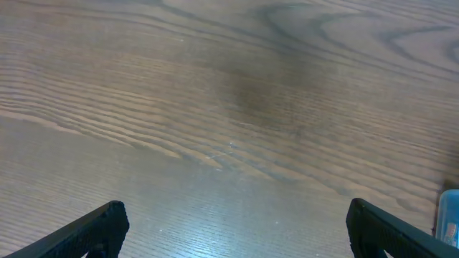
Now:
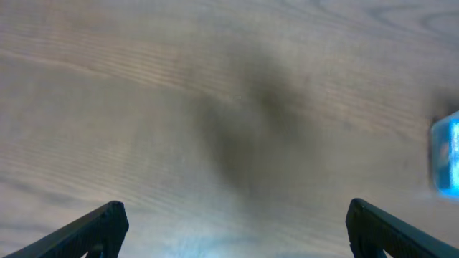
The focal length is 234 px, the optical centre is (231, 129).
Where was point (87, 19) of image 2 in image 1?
[56, 59]
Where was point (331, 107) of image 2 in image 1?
[326, 169]
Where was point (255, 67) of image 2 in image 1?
[242, 118]
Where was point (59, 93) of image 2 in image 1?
[33, 152]
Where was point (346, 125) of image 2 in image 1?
[341, 191]
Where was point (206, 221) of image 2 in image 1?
out of view
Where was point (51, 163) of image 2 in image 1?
[31, 232]
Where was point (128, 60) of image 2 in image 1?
[103, 111]
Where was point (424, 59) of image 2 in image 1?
[444, 104]
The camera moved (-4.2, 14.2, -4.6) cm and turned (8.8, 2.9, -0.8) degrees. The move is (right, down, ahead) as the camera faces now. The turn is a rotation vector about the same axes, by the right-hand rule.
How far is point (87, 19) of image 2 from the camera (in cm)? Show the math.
Match in image 1: (56, 59)
Lens distortion: small
Corrected for the turn = (56, 59) rotated by (-8.8, -2.9, 0.8) degrees = (44, 92)
Shift in y = 92 − 19 = 73 px
Pixels from centre = 92 − 129 = -37 px
Depth = (focal length × move down − pixels from centre × move ahead) / shift = (234 × 14.2 − (-37) × (-4.6)) / 73 = (3322.8 − 170.2) / 73 = 3152.6 / 73 = 43.2 cm
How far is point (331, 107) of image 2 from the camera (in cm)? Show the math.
Match in image 1: (326, 169)
Lens distortion: small
Corrected for the turn = (326, 169) rotated by (-8.8, -2.9, 0.8) degrees = (315, 207)
Shift in y = 207 − 107 = 100 px
Pixels from centre = 207 − 129 = 78 px
Depth = (focal length × move down − pixels from centre × move ahead) / shift = (234 × 14.2 − 78 × (-4.6)) / 100 = (3322.8 − (-358.8)) / 100 = 3681.6 / 100 = 36.8 cm
